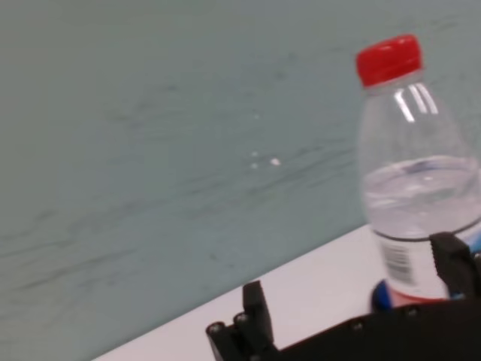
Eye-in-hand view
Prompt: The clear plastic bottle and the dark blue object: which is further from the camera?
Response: The dark blue object.

